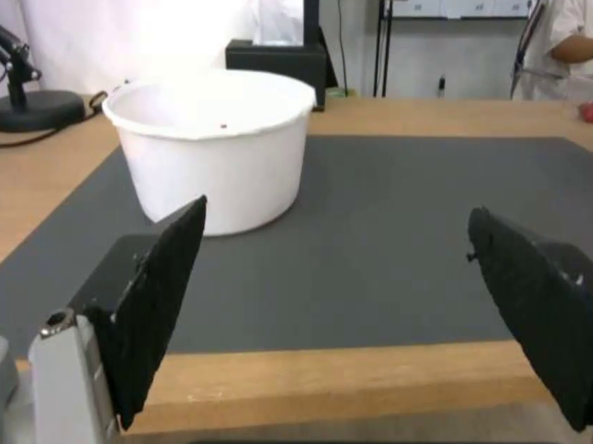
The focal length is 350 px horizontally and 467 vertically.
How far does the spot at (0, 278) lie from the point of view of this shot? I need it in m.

0.295

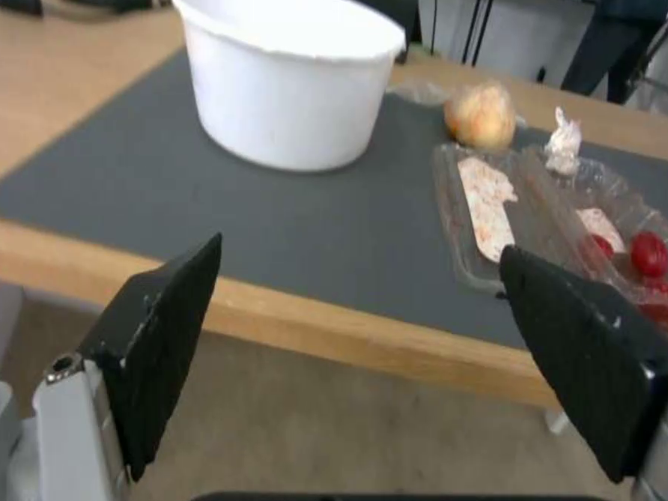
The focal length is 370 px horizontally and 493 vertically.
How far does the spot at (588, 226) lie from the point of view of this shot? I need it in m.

0.376

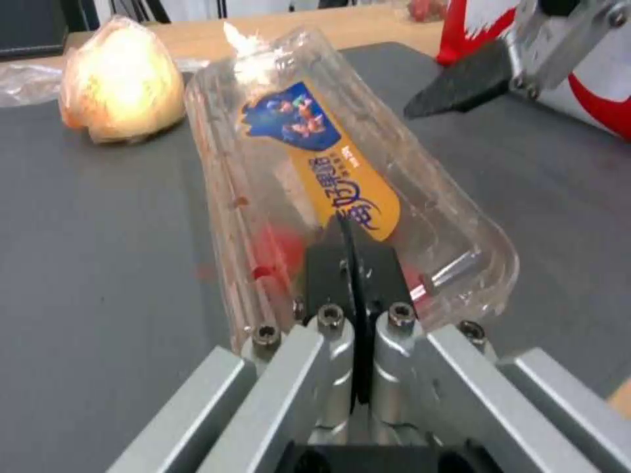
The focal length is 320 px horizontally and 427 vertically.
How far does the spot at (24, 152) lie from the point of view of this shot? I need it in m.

0.229

